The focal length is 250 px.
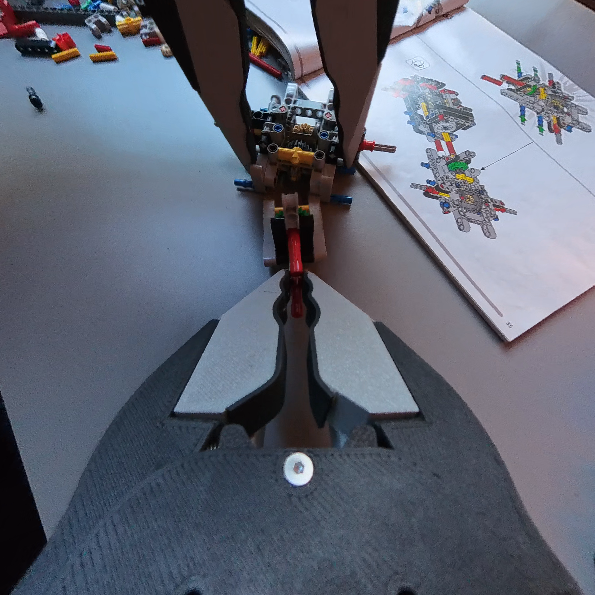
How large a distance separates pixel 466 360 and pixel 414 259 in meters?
0.071

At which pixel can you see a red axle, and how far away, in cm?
[294,244], 14.2 cm

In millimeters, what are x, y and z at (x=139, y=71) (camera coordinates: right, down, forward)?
(-145, -208, 230)

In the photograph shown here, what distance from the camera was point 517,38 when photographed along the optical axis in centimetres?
23.1

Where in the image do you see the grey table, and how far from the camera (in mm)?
(129, 225), 183 mm

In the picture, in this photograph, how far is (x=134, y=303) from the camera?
0.166 metres

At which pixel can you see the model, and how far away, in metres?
[296, 129], 0.173 metres

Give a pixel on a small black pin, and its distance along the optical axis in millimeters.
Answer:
(34, 98), 210 millimeters

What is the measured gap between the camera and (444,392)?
70mm

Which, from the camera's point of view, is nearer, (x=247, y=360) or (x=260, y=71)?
(x=247, y=360)

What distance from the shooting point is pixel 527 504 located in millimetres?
130

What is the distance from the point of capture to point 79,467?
0.455 ft

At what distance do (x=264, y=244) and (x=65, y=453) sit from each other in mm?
165

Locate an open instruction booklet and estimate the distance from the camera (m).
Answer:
[483, 225], 0.174 m

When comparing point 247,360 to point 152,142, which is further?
point 152,142

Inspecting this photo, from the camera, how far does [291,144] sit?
17.8 centimetres

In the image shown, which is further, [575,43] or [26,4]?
[26,4]

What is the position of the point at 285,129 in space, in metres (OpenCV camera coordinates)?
(-0.009, -0.117, 0.174)

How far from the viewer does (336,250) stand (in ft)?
0.573

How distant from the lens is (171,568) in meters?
0.038

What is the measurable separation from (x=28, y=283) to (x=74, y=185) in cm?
8.2

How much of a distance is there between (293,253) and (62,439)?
0.557 ft
